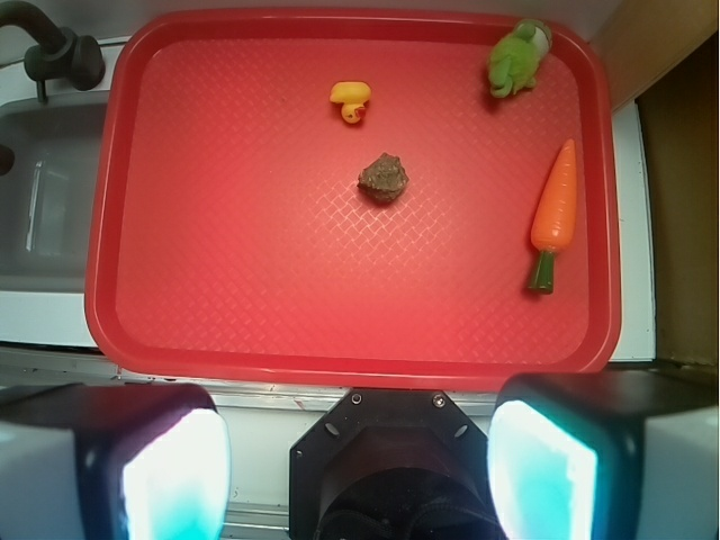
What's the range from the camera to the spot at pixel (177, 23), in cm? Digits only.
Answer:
30.6
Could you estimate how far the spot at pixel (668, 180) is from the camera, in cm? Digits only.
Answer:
27.9
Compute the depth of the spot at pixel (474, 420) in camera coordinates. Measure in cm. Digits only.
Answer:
28.4
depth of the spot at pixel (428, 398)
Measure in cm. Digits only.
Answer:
27.3
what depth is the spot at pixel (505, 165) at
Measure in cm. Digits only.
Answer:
30.0
